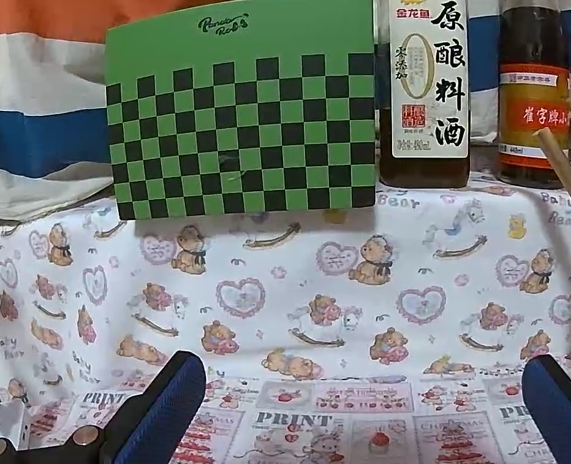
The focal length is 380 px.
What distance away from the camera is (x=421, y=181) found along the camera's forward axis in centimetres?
26.5

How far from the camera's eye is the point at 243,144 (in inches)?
8.62

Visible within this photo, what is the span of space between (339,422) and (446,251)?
0.142 metres

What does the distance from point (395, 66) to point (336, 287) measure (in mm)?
165

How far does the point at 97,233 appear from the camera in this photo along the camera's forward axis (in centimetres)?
27.5

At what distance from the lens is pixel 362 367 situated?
0.279 meters

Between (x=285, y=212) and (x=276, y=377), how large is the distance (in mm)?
137

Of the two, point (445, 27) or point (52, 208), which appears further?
point (52, 208)

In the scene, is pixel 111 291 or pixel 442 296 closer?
pixel 442 296

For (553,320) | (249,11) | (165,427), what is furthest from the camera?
(553,320)

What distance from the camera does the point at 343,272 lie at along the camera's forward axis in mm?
259

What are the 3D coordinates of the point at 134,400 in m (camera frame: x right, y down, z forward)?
(-0.040, 0.041, 0.084)

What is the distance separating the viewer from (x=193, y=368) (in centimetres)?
10.5

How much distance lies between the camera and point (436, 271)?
0.820 ft

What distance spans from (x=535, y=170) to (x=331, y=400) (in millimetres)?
240

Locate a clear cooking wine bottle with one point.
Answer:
[424, 70]

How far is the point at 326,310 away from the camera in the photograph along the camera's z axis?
26.9 centimetres

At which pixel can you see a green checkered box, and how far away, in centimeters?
[241, 107], 21.2 centimeters

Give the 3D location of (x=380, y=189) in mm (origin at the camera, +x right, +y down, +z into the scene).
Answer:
(67, -31, 259)

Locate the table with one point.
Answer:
(339, 450)
